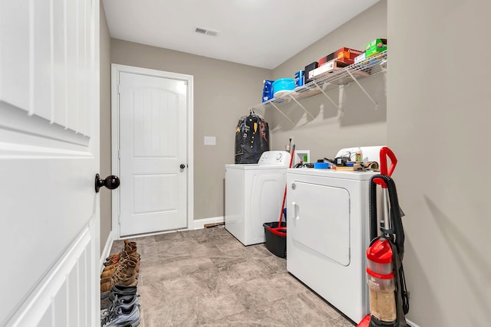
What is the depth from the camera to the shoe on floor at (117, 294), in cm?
158.4
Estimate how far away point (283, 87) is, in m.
2.979
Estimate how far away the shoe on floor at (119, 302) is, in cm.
149.4
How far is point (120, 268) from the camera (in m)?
1.807
